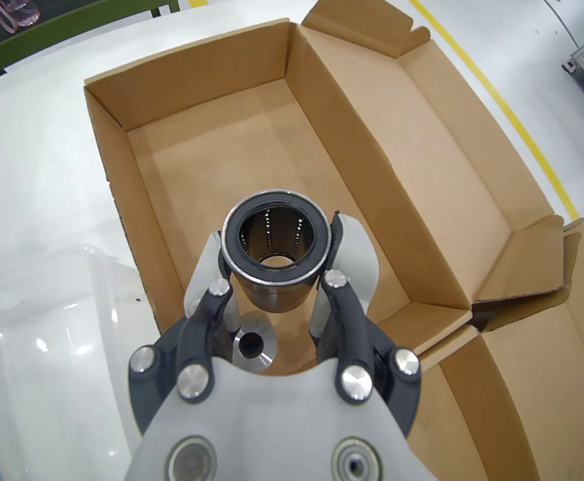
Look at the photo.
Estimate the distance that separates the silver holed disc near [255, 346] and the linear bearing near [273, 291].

~8.3 cm.

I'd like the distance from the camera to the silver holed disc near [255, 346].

~15.9 cm.

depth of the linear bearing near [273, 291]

~10.1 cm.

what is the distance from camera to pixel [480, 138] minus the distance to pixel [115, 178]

~10.5 cm.

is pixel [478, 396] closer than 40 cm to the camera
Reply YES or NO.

YES.

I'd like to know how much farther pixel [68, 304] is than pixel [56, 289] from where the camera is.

~3.7 cm.

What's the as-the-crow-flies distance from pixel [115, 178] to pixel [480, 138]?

~42.7 cm.

